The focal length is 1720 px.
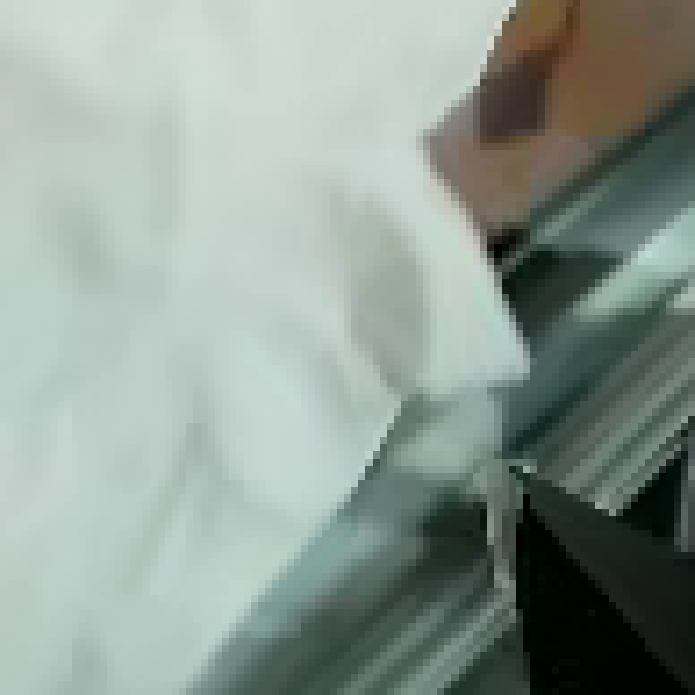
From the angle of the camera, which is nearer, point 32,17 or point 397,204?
point 32,17

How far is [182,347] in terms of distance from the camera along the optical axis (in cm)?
45.8

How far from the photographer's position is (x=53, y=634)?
0.446 meters

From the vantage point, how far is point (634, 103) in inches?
26.31

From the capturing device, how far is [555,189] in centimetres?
64.1

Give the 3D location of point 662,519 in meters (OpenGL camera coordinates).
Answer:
(0.136, -0.074, -0.774)

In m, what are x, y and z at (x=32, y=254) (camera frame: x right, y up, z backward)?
(-0.072, 0.021, -0.390)

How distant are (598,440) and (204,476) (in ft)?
0.894

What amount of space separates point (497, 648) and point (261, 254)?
0.832 ft

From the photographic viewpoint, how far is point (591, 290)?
65.9cm

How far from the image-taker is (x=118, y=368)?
43.6 cm

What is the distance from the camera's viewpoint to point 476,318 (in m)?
0.589

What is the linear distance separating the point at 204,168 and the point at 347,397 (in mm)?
124

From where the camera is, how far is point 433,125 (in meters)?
0.533

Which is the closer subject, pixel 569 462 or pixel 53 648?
pixel 53 648

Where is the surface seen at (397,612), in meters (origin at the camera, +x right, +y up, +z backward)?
(0.017, -0.095, -0.628)

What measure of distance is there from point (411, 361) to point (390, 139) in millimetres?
85

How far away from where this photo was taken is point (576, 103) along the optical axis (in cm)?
62.3

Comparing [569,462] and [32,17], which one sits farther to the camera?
[569,462]

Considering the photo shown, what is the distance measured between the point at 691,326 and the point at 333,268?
0.994 ft

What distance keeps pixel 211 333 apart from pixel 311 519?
91 millimetres
